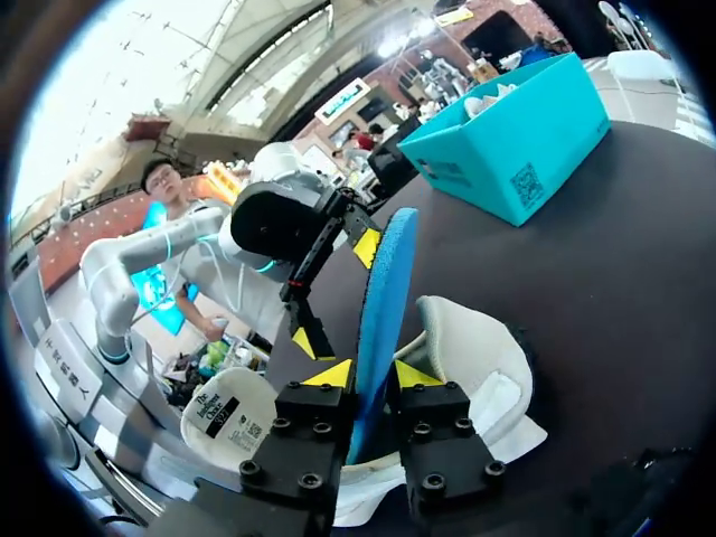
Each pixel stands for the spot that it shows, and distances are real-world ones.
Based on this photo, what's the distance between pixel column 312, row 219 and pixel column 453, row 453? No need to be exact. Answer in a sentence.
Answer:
The estimated distance from pixel column 453, row 453 to pixel column 312, row 219 is 20 centimeters.
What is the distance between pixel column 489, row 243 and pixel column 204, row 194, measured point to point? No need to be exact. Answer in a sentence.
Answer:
Going straight from pixel column 489, row 243 to pixel column 204, row 194 covers 518 centimeters.
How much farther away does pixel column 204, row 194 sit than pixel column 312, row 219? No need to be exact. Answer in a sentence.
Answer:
The distance from the camera to pixel column 204, row 194 exceeds that to pixel column 312, row 219 by 345 centimeters.
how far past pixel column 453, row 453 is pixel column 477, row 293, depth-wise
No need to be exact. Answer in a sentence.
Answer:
With pixel column 453, row 453 set to zero depth, pixel column 477, row 293 sits at 19 centimeters.
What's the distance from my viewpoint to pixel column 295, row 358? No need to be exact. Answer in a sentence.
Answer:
The z-distance from the camera to pixel column 295, row 358 is 48 centimeters.
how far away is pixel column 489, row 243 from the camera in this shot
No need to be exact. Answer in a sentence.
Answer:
From the viewpoint of this photo, pixel column 489, row 243 is 28 centimeters away.
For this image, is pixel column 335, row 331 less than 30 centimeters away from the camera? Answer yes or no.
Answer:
no
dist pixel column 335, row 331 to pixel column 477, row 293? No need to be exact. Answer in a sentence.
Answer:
distance from pixel column 335, row 331 to pixel column 477, row 293 is roughly 28 centimeters
